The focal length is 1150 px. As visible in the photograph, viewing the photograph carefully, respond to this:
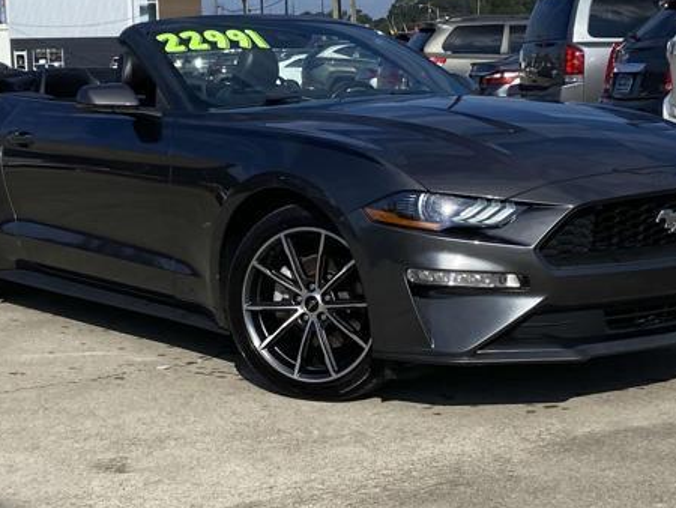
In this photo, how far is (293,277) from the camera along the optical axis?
14.1 feet

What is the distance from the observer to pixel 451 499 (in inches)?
134

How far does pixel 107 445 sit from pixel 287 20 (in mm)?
2540

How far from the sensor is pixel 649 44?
9148 mm

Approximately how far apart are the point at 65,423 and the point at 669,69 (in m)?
6.07

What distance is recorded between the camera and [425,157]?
13.1ft

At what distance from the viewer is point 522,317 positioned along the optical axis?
3795mm

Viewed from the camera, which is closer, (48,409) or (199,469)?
(199,469)

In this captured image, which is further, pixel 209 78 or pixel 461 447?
pixel 209 78

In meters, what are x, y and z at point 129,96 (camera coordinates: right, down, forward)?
(-0.87, -0.66, 4.83)

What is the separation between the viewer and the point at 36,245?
550cm

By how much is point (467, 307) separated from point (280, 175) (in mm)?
896

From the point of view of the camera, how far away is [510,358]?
12.6 ft

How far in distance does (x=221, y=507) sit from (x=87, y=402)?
4.09ft

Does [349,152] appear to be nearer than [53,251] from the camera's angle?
Yes

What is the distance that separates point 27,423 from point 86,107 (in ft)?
4.83

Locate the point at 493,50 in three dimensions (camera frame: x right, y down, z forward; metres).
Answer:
(2.34, -3.07, 17.37)

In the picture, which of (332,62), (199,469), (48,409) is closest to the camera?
(199,469)

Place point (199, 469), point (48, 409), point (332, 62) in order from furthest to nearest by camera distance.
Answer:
point (332, 62) > point (48, 409) > point (199, 469)

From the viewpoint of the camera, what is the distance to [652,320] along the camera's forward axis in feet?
13.4

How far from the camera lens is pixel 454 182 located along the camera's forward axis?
3868mm

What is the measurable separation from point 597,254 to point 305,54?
197cm

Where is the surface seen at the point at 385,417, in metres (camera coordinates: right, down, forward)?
(0.17, 0.59, 4.15)
